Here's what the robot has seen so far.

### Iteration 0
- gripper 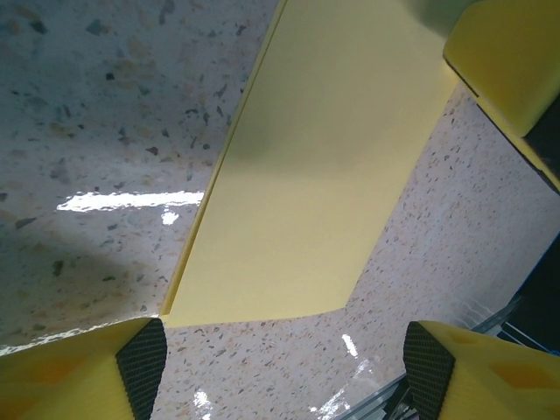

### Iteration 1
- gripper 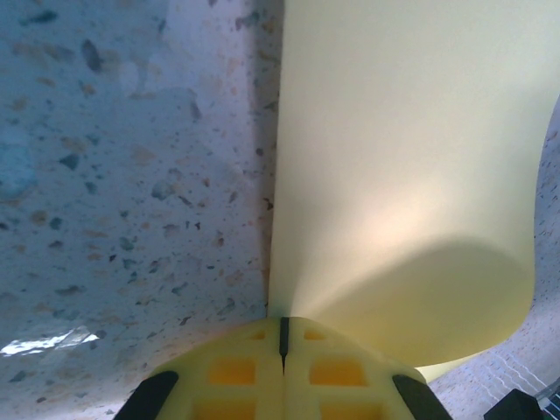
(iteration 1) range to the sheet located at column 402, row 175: 88 millimeters
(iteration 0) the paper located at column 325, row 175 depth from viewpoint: 121 millimeters
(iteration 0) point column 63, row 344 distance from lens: 74 millimeters
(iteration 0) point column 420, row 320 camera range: 289 millimeters
